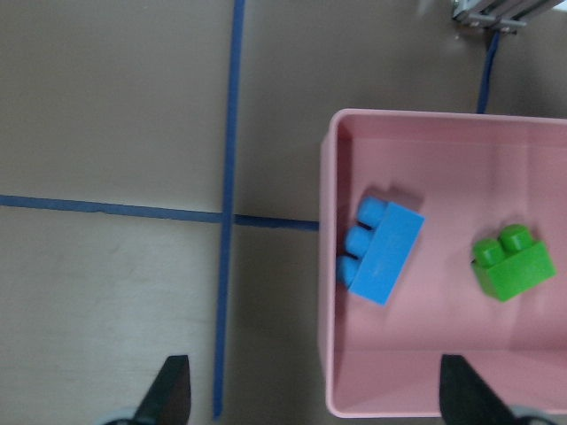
Q1. The blue block left of the gripper?
A1. no

Q2. If I want the jaws centered on the blue block vertically in the wrist view, how far up or down do I go, in cm? Just the number. Count up as positive.
A2. 0.2

Q3. From the fingertips, how far forward (along the gripper axis) is the blue block, in cm? Just the number.
A3. 22.8

